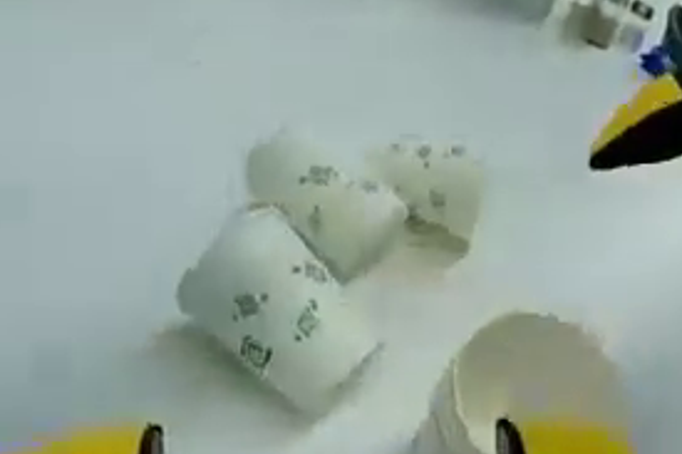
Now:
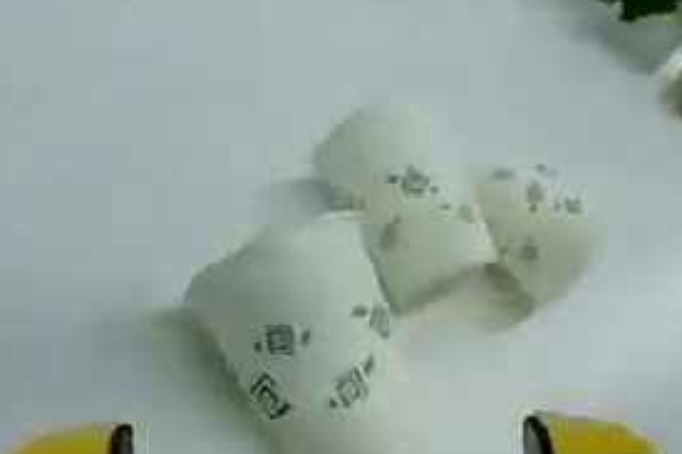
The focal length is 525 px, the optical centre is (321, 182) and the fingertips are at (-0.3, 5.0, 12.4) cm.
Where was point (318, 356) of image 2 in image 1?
[277, 308]
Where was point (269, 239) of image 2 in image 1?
[217, 238]
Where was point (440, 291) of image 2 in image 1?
[377, 254]
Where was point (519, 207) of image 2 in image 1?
[415, 167]
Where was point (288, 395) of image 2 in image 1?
[267, 344]
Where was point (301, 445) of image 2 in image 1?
[288, 380]
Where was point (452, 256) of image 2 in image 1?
[368, 221]
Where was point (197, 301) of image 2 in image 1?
[190, 310]
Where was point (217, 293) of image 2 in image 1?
[198, 295]
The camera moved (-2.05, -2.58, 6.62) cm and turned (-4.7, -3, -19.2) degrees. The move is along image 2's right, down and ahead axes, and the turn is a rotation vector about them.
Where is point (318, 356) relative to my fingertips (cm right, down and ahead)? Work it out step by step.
Same point in image 1: (277, 308)
Lens distortion: small
With the camera's turn undone = (277, 308) rotated by (4.7, 3, 19.2) degrees = (273, 247)
Disparity in y = 247 - 356 = -109 px
Pixels from centre = 247 - 182 = 65 px
Depth = (focal length * move down - pixels from centre * move ahead) / disparity = (525 * (-2.58) - 65 * 6.62) / (-109) = (-1354.5 - 430.3) / (-109) = -1784.8 / (-109) = 16.4 cm
Right of the camera ~ -0.1 cm
Down from the camera ~ 5.6 cm
From the fingertips = (right, down, depth) - fingertips = (-0.1, 5.6, 16.4) - (-0.3, 5.0, 12.4) = (0.2, 0.6, 4.0) cm
Is that point where the fingertips would close? no
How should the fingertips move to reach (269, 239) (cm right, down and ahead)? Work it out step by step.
Same point in image 1: (217, 238)
Lens distortion: small
With the camera's turn undone = (217, 238) rotated by (4.7, 3, 19.2) degrees = (240, 163)
Disparity in y = 163 - 239 = -76 px
Pixels from centre = 163 - 182 = -19 px
Depth = (focal length * move down - pixels from centre * move ahead) / disparity = (525 * (-2.58) - (-19) * 6.62) / (-76) = (-1354.5 - (-125.78)) / (-76) = -1228.72 / (-76) = 16.2 cm
Right of the camera = (x - centre x) * depth / focal length = (269 - 321) * 16.2 / 525 = -1.6 cm
Down from the camera = (y - centre y) * depth / focal length = (239 - 182) * 16.2 / 525 = 1.8 cm
From the fingertips = (right, down, depth) - fingertips = (-1.6, 1.8, 16.2) - (-0.3, 5.0, 12.4) = (-1.3, -3.2, 3.8) cm
Is that point where the fingertips would close? no
